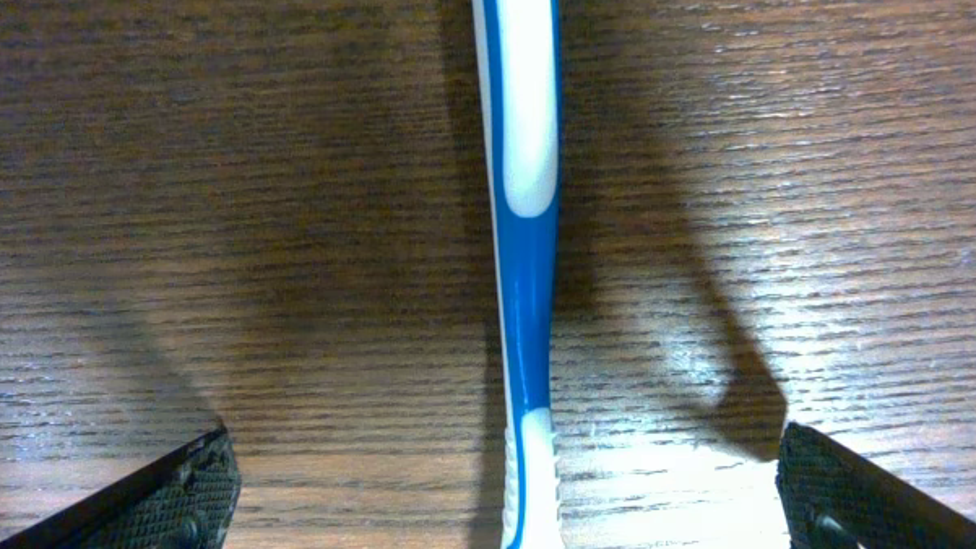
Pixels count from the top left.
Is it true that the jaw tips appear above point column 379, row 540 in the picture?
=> Yes
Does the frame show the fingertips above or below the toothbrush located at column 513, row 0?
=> Below
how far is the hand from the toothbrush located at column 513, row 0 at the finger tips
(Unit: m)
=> About 0.074 metres
